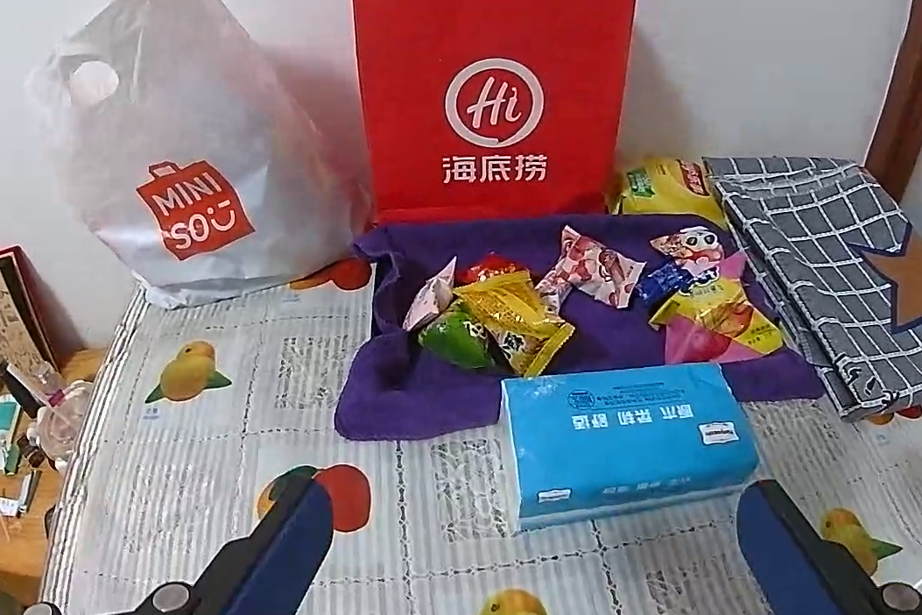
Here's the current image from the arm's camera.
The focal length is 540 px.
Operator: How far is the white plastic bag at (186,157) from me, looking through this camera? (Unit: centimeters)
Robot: 34.1 cm
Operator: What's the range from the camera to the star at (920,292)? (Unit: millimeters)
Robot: 486 mm
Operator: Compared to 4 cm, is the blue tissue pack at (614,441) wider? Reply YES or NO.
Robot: YES
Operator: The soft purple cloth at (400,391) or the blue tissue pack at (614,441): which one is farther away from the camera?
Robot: the soft purple cloth
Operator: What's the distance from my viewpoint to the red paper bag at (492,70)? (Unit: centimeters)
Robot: 40.7 cm
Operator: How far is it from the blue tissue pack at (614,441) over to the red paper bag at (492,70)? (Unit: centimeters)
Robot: 30.9 cm
